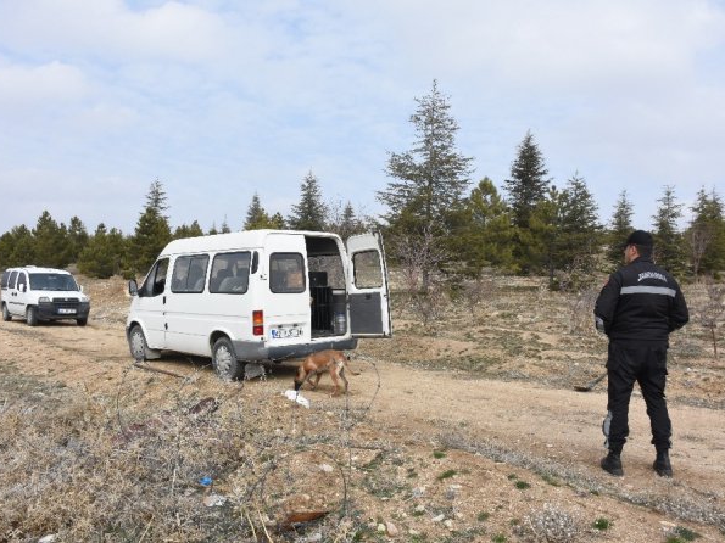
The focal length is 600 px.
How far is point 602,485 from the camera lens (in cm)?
498

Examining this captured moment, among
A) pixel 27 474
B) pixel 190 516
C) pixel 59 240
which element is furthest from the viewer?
pixel 59 240

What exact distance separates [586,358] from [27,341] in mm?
12811

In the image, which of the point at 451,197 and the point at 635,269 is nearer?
the point at 635,269

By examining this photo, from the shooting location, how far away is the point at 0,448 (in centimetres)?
601

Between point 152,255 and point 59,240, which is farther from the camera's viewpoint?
point 59,240

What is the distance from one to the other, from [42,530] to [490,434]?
14.9ft

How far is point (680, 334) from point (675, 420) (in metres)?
10.4

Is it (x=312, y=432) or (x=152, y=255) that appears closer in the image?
(x=312, y=432)

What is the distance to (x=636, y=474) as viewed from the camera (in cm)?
533

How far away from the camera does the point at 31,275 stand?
20.7 metres

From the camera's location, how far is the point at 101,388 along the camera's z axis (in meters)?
8.86

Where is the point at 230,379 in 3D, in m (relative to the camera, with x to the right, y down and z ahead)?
(-1.99, 1.63, 9.07)

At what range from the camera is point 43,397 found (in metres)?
8.44

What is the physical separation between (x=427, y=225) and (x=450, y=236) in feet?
3.91

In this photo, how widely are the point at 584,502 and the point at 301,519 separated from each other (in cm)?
195

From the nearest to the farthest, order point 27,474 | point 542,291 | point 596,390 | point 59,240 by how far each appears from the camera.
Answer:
point 27,474 → point 596,390 → point 542,291 → point 59,240

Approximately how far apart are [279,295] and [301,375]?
1.35 meters

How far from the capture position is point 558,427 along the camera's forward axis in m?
7.18

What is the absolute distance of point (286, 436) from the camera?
5400 millimetres

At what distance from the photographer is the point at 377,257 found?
1004cm

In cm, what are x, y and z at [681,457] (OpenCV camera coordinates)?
(319, 186, 606)

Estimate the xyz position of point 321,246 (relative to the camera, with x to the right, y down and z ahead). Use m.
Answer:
(-0.71, -0.43, 10.33)
